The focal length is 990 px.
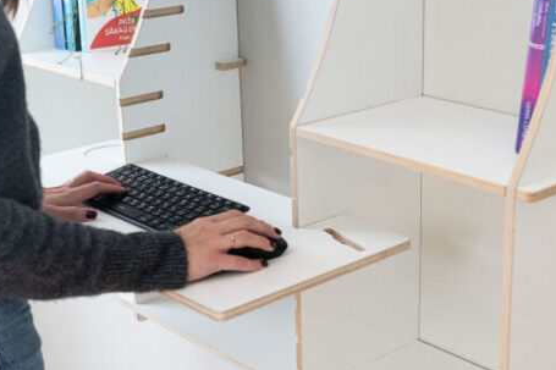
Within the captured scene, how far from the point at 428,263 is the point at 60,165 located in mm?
781

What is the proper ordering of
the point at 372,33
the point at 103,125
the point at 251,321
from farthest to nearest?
the point at 103,125, the point at 251,321, the point at 372,33

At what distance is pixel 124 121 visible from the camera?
5.87 ft

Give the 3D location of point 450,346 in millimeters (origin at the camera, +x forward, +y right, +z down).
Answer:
(1577, 277, 259)

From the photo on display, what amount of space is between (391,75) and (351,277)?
313 millimetres

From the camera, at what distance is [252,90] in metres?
1.90

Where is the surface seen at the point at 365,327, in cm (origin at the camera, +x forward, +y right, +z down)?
(155, 14, 23)

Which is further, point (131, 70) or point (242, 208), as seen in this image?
point (131, 70)

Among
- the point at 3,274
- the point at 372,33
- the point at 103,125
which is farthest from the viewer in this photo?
the point at 103,125

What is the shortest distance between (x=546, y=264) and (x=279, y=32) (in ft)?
2.65

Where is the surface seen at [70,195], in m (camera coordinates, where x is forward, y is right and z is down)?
(1.57, -0.33, 0.02)

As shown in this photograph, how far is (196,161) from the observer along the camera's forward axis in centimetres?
190

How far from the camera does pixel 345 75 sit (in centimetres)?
141

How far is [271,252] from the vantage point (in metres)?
1.33

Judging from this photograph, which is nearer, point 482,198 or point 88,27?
point 482,198

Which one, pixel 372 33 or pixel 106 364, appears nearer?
pixel 372 33

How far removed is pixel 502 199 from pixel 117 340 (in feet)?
3.96

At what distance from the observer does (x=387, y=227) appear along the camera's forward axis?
1546 millimetres

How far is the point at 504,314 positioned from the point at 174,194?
0.62m

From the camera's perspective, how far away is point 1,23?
3.26 ft

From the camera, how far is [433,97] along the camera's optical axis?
59.6 inches

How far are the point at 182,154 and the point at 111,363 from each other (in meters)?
0.75

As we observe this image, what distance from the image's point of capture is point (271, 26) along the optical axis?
182 cm
